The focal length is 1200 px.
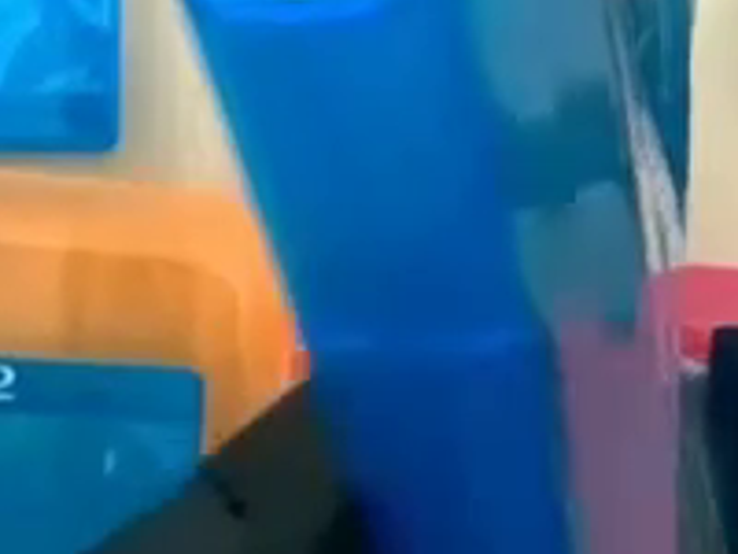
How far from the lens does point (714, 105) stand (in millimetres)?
469

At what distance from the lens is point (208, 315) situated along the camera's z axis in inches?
16.37

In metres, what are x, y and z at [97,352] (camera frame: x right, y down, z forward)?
(-0.088, 0.024, 0.406)

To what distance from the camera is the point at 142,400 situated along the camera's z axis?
40.0 centimetres

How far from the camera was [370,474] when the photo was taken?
0.073 metres

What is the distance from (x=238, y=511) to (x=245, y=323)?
348 millimetres

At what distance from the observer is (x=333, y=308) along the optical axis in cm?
6.4

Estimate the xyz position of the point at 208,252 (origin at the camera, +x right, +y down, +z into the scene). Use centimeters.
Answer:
(-5.5, -0.9, 41.9)

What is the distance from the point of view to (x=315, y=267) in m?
0.062

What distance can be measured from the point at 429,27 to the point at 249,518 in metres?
0.032

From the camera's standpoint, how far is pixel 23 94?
0.408m

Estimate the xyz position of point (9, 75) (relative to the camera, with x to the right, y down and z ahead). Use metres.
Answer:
(-0.120, -0.068, 0.408)

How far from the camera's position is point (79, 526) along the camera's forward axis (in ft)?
1.283

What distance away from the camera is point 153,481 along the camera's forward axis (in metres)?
0.397
